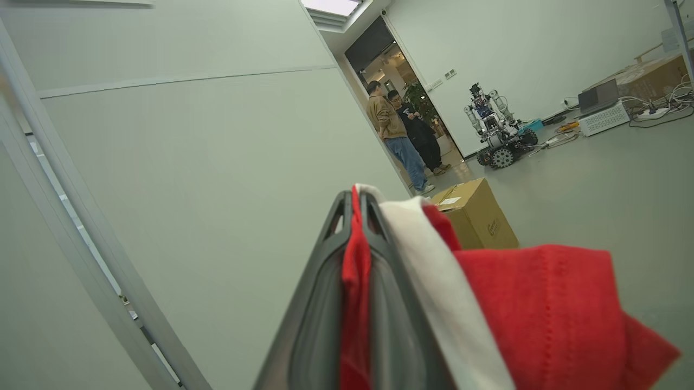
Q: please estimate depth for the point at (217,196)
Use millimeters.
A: 589
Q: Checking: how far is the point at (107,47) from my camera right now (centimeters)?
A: 53.6
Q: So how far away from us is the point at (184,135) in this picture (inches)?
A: 22.9
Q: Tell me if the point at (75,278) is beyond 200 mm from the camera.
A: yes
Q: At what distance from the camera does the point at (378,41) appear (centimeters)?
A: 348.8
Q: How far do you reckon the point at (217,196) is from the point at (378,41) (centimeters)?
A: 358.0
